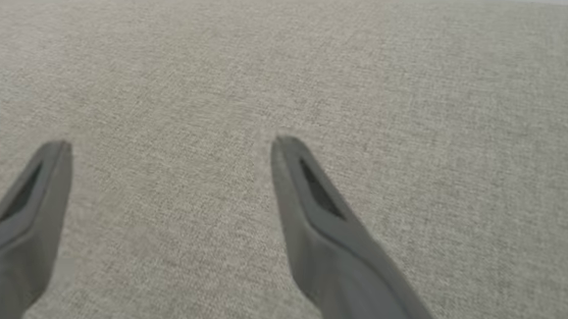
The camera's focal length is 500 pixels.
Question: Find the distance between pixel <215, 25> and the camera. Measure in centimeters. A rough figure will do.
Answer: Approximately 30 cm.

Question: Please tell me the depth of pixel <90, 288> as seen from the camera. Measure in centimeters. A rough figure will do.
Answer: Approximately 16 cm.

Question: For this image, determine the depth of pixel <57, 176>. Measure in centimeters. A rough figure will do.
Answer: Approximately 9 cm.

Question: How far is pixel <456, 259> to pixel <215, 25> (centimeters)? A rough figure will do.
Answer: Approximately 19 cm.

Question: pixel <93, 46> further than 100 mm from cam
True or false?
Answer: True.

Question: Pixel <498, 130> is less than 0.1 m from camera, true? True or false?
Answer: False.

